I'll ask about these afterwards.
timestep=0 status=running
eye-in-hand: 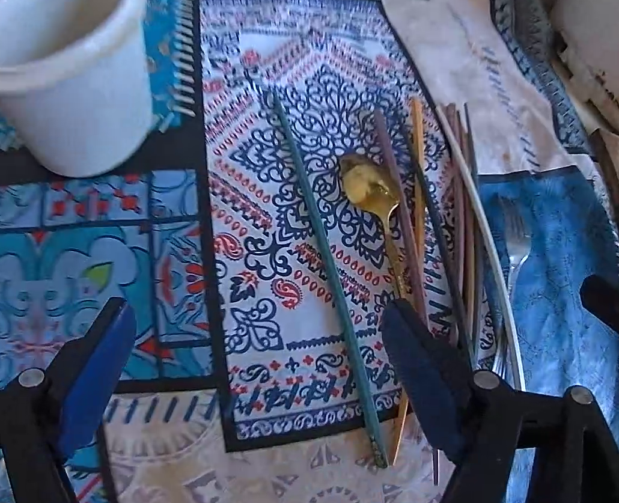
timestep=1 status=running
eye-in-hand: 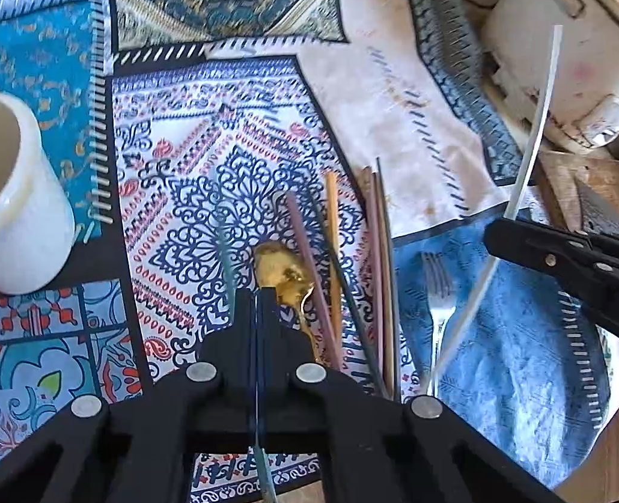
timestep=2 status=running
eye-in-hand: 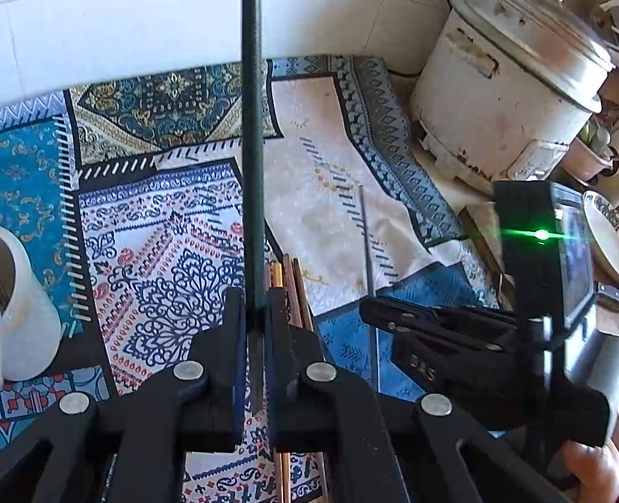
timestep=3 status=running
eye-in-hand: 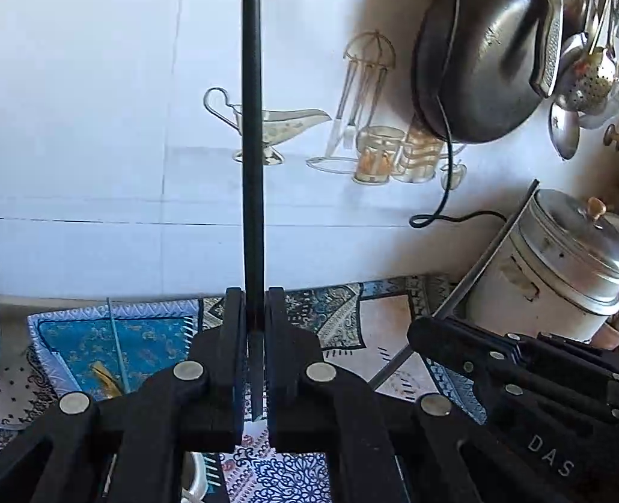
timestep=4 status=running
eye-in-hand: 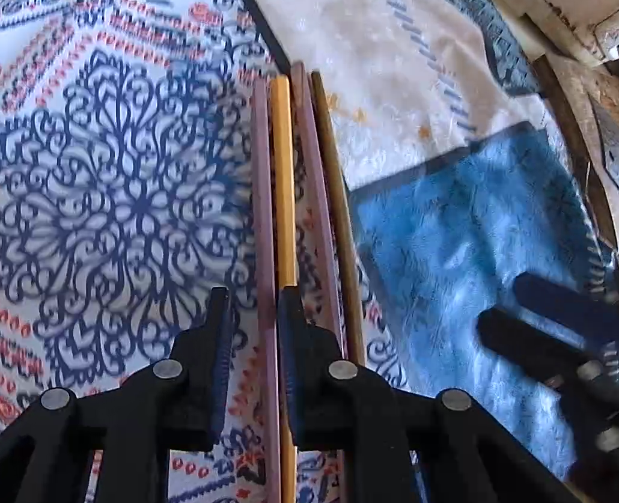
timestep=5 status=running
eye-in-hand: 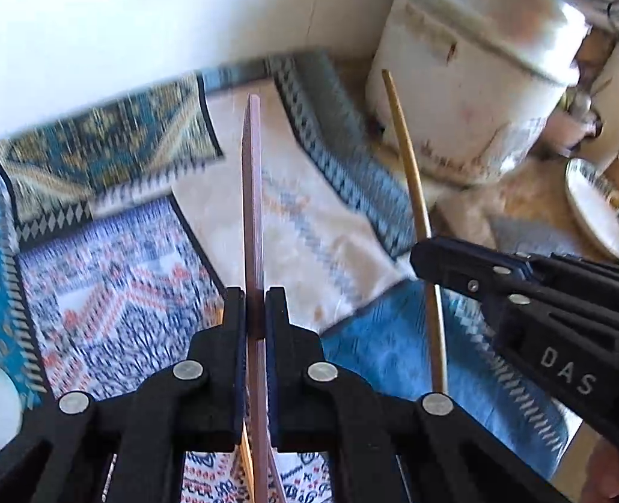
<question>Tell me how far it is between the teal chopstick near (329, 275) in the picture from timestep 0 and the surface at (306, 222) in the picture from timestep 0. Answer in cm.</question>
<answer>3 centimetres</answer>
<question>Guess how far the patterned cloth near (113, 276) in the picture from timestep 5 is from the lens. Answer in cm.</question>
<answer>29 centimetres</answer>
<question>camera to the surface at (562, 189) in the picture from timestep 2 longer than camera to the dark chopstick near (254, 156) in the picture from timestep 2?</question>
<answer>yes</answer>
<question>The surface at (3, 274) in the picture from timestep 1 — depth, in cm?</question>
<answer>15 centimetres</answer>
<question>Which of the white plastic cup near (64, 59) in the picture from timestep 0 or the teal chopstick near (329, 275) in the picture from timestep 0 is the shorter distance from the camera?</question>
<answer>the white plastic cup</answer>
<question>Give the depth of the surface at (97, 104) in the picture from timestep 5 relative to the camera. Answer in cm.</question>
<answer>31 centimetres</answer>
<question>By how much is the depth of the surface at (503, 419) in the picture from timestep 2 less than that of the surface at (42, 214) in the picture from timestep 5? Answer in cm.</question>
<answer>17 centimetres</answer>
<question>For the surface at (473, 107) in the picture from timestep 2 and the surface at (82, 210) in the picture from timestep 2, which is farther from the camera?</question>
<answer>the surface at (473, 107) in the picture from timestep 2</answer>
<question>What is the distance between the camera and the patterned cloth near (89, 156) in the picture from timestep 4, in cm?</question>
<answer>12 centimetres</answer>
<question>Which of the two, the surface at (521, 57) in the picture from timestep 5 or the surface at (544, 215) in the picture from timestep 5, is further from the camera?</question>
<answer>the surface at (544, 215) in the picture from timestep 5</answer>
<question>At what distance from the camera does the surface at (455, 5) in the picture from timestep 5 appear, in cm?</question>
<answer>28 centimetres</answer>
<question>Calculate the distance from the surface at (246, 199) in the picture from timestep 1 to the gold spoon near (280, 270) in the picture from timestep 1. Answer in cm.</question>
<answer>6 centimetres</answer>
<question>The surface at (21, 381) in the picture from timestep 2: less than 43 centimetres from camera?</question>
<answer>yes</answer>
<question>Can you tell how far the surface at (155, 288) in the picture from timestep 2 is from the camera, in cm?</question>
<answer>29 centimetres</answer>
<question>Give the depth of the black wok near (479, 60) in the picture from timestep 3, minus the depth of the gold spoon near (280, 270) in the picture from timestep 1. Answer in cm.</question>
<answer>6 centimetres</answer>
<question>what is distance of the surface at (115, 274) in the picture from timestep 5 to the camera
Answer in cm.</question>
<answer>29 centimetres</answer>
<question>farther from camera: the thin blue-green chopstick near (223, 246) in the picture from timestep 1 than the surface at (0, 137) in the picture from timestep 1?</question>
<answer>yes</answer>
